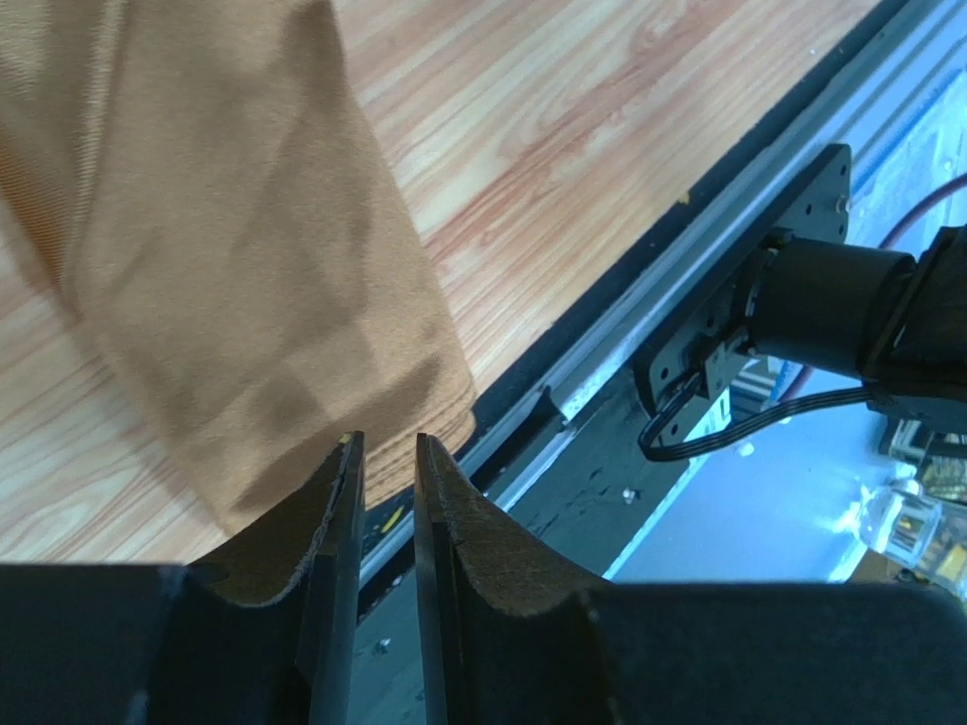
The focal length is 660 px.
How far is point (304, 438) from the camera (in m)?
0.200
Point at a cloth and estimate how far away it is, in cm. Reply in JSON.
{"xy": [161, 119], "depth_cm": 15.0}
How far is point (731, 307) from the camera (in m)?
0.332
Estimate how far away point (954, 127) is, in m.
0.484
